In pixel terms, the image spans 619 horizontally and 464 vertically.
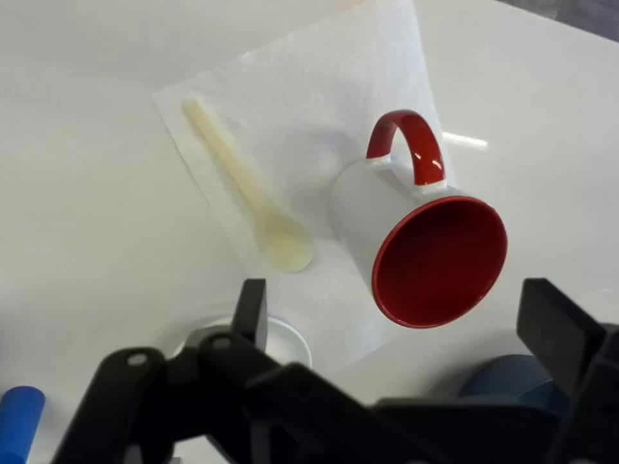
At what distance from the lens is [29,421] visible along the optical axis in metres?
0.341

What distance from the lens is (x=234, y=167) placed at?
0.326 metres

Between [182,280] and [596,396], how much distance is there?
1.004 feet

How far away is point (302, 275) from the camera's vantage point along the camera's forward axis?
0.383 meters

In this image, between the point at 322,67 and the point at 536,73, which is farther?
the point at 536,73

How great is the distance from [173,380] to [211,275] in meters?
0.254

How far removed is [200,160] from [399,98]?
148mm

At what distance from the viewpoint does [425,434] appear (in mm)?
86

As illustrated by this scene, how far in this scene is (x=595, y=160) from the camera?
0.413 metres

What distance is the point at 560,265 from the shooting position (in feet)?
1.501

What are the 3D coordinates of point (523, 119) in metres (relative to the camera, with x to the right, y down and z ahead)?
(0.170, -0.089, 0.377)

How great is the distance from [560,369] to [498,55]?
0.279 m

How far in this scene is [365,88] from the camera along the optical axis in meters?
0.331

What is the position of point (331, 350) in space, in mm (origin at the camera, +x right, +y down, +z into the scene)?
(19, 107, 425)

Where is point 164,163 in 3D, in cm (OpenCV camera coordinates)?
(-9.7, -4.6, 31.6)

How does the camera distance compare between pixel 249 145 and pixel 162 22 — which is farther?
pixel 249 145

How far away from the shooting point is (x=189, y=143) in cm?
31.5

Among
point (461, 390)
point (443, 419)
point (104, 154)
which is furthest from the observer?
point (461, 390)

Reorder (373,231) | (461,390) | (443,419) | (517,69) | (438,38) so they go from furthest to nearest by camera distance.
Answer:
1. (461,390)
2. (517,69)
3. (438,38)
4. (373,231)
5. (443,419)

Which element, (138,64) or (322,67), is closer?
(138,64)

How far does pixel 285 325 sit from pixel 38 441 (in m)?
0.224

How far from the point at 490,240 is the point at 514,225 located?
0.509 ft

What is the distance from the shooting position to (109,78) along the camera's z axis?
28.6cm
